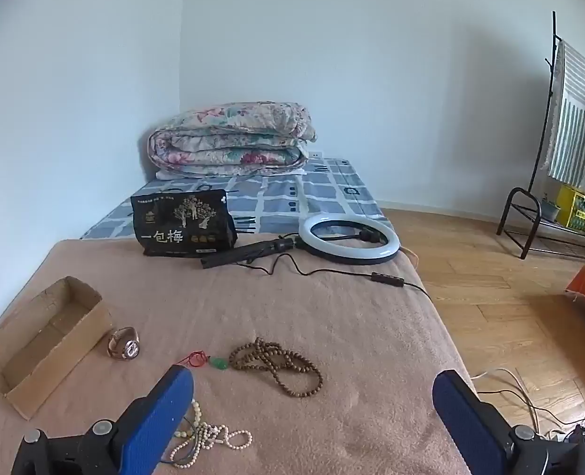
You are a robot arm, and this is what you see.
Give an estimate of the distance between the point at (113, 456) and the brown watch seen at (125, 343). approximately 427 millimetres
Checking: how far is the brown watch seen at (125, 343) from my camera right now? approximately 397 millimetres
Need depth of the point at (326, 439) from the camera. approximately 277 millimetres
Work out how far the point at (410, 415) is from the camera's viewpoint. approximately 300 millimetres
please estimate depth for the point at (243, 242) approximately 685 millimetres
